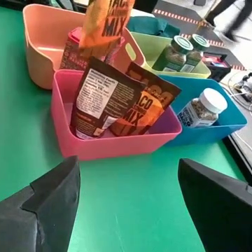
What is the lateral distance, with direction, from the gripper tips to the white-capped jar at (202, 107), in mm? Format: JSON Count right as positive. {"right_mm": 137}
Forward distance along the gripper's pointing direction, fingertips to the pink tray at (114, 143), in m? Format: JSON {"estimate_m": 0.182}
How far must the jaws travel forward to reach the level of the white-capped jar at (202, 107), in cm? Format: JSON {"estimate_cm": 26.3}
